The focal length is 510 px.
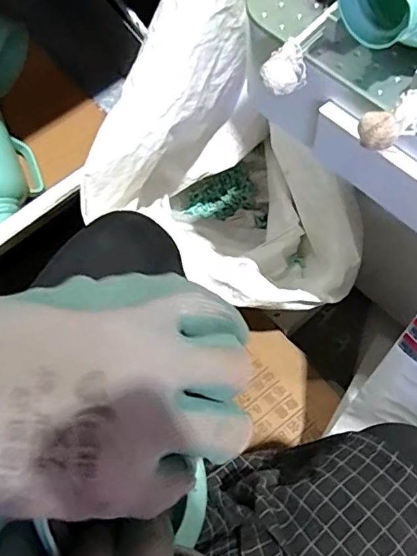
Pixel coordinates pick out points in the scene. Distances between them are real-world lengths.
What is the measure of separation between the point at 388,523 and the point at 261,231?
871 mm

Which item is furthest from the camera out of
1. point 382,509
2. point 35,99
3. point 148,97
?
point 35,99

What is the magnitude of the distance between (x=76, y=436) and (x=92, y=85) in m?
0.97

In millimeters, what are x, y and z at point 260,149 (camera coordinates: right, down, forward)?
(128, -309, 1252)

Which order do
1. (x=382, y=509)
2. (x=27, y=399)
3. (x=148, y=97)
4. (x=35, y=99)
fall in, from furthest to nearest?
(x=35, y=99), (x=148, y=97), (x=382, y=509), (x=27, y=399)

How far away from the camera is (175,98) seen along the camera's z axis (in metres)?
0.81

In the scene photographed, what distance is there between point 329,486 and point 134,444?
0.816 ft

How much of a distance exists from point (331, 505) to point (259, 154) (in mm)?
992

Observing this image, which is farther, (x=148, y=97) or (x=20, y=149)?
(x=20, y=149)

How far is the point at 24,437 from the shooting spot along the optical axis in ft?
0.60

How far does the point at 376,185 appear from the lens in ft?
1.68

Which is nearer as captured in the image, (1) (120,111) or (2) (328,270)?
(1) (120,111)

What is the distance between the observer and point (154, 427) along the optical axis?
0.630 ft

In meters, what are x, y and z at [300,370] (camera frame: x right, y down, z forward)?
(0.171, 0.172, 0.925)

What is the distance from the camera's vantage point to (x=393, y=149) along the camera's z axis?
470 mm

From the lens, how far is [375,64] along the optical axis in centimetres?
48.2

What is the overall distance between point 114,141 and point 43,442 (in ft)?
2.23

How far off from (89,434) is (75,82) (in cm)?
97.4

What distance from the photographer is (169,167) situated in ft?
3.42

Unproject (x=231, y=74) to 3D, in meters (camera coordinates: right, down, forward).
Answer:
(0.043, -0.344, 0.891)

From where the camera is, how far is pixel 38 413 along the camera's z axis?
0.18m

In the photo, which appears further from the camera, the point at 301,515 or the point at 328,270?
the point at 328,270

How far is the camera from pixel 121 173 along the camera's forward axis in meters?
0.83
